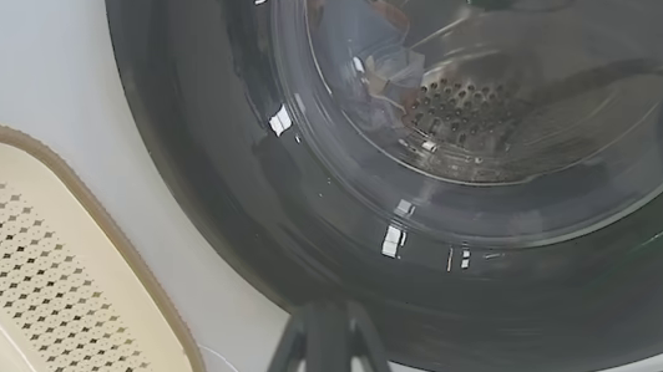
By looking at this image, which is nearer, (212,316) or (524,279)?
(524,279)

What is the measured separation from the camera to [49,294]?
20.94 inches

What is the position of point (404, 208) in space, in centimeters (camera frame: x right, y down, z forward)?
(6.0, 1.9, 48.3)

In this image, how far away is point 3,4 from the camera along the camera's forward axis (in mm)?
464

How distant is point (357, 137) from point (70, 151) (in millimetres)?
237

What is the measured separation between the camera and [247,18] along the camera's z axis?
1.353 ft

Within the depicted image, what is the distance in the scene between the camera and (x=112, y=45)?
16.51 inches

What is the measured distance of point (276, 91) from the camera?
43.3 centimetres

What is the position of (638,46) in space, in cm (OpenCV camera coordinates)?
(19.3, -8.7, 38.3)

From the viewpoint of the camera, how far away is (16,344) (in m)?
0.543

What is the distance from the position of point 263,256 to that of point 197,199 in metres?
0.064

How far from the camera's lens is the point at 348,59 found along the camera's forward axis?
0.439m

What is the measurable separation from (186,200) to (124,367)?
0.643 ft

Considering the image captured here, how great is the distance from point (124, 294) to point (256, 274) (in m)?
0.139

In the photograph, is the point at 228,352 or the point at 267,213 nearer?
the point at 267,213

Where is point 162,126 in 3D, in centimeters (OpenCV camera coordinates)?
(-11.6, -4.0, 43.1)

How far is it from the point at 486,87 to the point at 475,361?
0.207 m

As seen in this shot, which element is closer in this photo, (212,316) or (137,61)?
(137,61)

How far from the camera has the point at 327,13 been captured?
1.407ft

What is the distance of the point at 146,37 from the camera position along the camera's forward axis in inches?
16.16

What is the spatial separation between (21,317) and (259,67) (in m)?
0.326
